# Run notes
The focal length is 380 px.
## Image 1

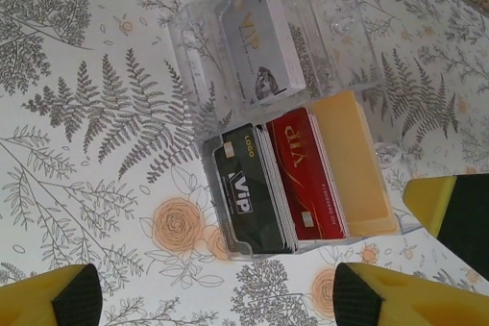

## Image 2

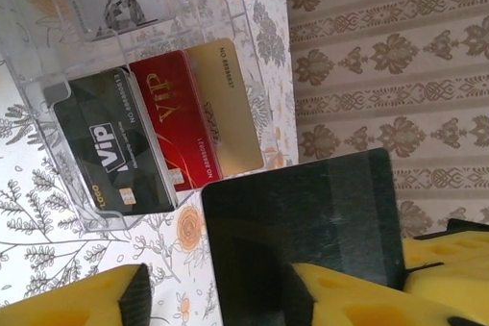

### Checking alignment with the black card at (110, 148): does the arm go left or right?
left

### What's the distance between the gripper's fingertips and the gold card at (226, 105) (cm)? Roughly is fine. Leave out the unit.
15

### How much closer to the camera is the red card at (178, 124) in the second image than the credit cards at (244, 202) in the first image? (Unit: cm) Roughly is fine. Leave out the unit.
5

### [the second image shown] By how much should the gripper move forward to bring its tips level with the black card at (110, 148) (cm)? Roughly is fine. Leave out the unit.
12

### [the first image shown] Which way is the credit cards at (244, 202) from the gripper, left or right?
right

